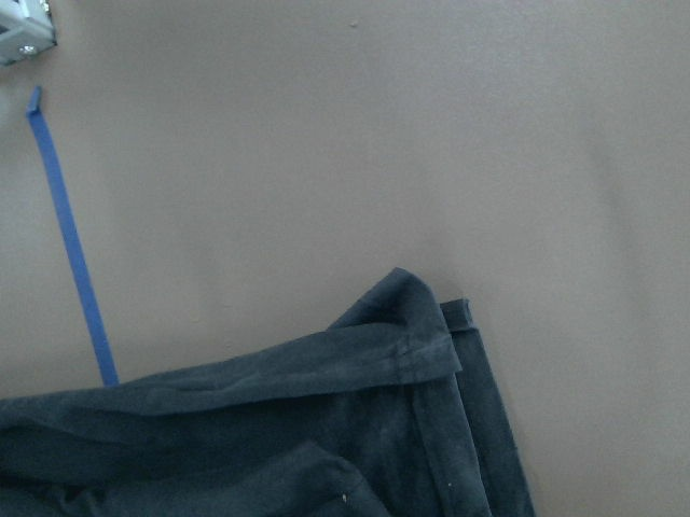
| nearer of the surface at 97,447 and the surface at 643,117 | The surface at 643,117. |
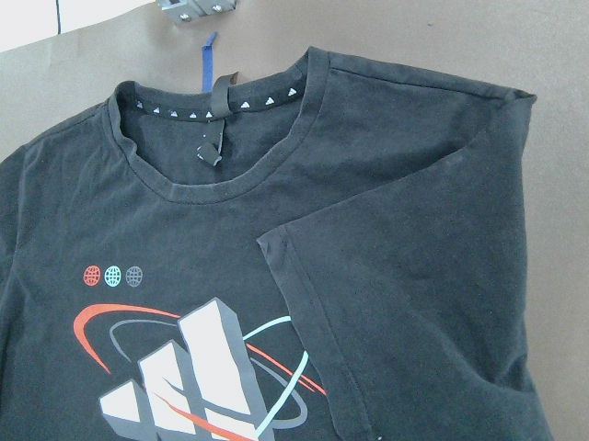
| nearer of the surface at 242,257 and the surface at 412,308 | The surface at 412,308. |
